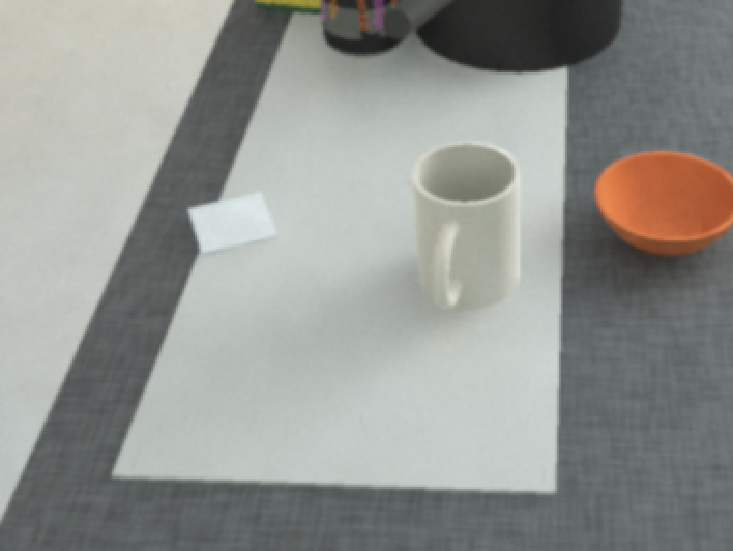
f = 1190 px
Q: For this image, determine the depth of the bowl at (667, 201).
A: About 87.0 centimeters.
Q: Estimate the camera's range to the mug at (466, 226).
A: About 75.6 centimeters.
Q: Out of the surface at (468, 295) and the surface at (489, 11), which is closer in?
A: The surface at (468, 295).
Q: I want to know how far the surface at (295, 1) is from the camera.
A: About 111.7 centimeters.
